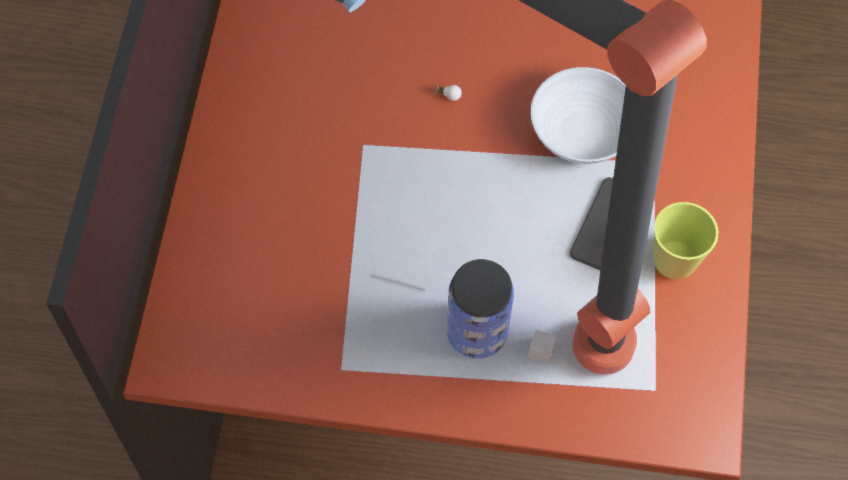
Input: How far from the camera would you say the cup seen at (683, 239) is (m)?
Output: about 2.10 metres
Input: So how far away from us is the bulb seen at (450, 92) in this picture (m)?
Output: about 2.20 metres
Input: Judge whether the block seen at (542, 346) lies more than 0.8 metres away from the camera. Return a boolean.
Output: true
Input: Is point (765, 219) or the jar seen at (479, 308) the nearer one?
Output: the jar seen at (479, 308)
